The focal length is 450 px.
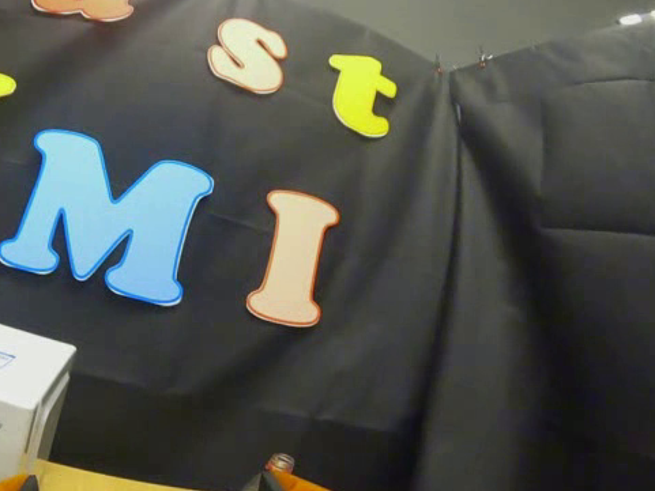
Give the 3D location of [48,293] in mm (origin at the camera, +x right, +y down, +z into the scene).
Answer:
(-462, 85, 612)

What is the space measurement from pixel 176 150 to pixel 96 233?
0.777ft

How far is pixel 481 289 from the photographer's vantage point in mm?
881

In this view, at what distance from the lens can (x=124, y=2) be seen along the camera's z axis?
2.543ft

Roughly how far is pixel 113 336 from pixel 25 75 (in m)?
0.607

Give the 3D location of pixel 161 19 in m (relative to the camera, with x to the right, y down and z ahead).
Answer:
(-0.304, -0.587, 0.809)

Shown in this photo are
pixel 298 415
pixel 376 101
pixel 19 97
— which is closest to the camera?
pixel 19 97

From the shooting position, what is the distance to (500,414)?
73.5 centimetres

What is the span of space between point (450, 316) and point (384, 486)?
0.454 metres

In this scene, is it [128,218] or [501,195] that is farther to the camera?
[501,195]

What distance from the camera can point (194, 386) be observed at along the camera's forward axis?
2.361 ft

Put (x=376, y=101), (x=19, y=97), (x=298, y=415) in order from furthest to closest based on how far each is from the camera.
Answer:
(x=376, y=101) → (x=298, y=415) → (x=19, y=97)

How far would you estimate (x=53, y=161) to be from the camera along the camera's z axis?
0.643 metres

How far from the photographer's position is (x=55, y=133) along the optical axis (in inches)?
25.59

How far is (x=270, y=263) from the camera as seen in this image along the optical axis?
82.8 cm

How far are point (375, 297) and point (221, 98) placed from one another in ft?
1.840

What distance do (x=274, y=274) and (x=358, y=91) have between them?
568mm

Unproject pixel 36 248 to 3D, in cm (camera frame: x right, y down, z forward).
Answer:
(-48.2, -0.6, 60.9)

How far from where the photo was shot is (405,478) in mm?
827

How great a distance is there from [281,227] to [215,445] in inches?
19.47

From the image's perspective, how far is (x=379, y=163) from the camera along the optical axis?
3.308ft

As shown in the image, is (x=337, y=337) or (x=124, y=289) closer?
(x=124, y=289)

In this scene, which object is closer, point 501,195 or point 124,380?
point 124,380
